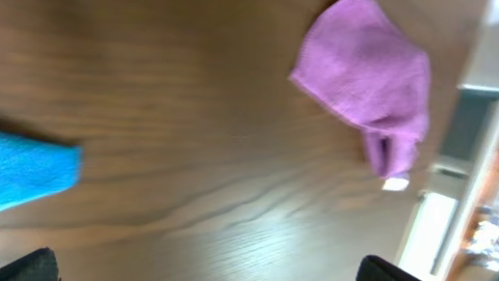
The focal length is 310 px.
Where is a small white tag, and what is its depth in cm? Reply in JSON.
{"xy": [395, 183], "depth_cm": 40.9}
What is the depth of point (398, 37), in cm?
29.9
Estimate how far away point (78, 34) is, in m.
0.170
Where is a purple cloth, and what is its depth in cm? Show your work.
Pixel: (363, 69)
Opposite edges: (338, 116), (415, 46)
Span in the image = sqrt((415 - 338)^2 + (116 - 46)^2) = 104 px
Real span ≈ 9.8 cm
Depth = focal length * real span / span in the image = 310 * 9.8 / 104 = 29.2 cm
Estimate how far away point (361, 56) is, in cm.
27.0
